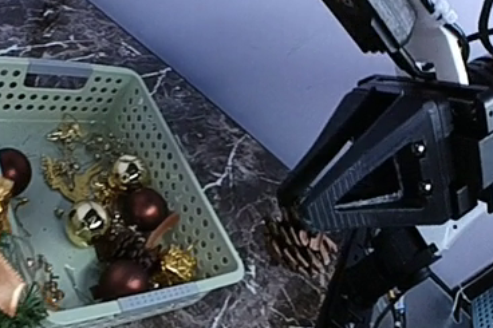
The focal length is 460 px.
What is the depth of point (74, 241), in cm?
43.0
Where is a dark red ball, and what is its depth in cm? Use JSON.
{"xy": [15, 165], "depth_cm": 41.1}
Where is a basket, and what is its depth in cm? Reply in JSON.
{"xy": [24, 95], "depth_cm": 47.7}
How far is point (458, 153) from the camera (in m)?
0.204
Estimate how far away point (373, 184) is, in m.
0.218
